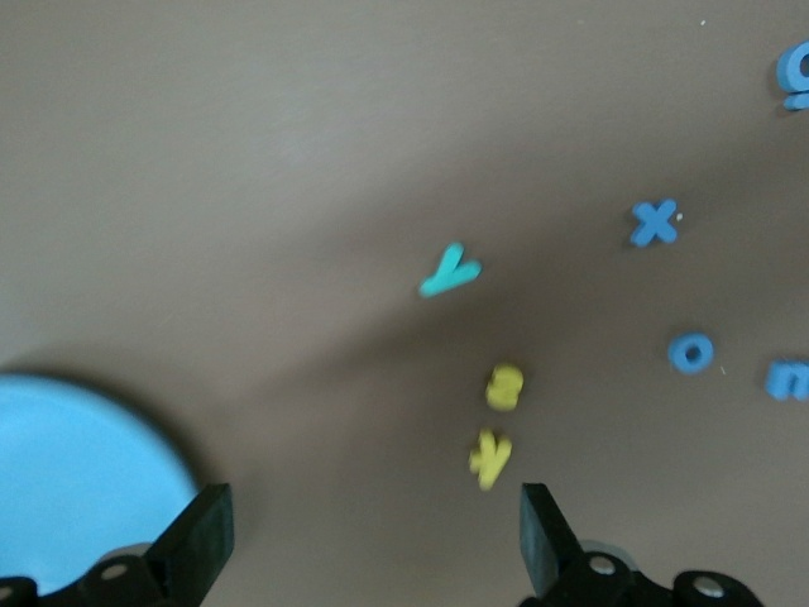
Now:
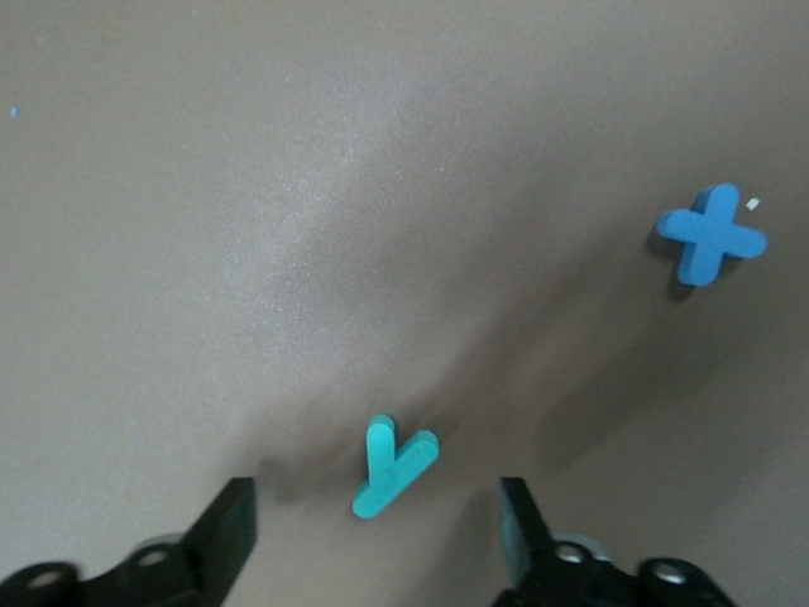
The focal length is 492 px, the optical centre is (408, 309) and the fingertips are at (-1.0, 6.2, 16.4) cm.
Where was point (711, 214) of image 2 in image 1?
[659, 213]
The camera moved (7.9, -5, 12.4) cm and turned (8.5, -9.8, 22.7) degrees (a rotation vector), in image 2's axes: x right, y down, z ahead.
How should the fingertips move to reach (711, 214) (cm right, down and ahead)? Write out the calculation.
Match in image 1: (659, 213)
Lens distortion: small
With the camera's turn undone = (659, 213) rotated by (-8.5, 9.8, -22.7) degrees = (714, 168)
Shift in y = 168 - 214 = -46 px
Pixels from centre = 168 - 309 = -141 px
Depth = (focal length · move down - pixels from centre · move ahead) / shift = (492 · (-5) - (-141) · 12.4) / (-46) = (-2460 - (-1748.4)) / (-46) = -711.6 / (-46) = 15.5 cm
Right of the camera = (x - centre x) · depth / focal length = (711 - 408) · 15.5 / 492 = 9.5 cm
Down from the camera = (y - centre y) · depth / focal length = (214 - 309) · 15.5 / 492 = -3.0 cm
From the fingertips = (right, down, depth) - fingertips = (9.5, -3.0, 15.5) - (-1.0, 6.2, 16.4) = (10.5, -9.2, -0.9) cm
Would closing now pinch that exact spot? no
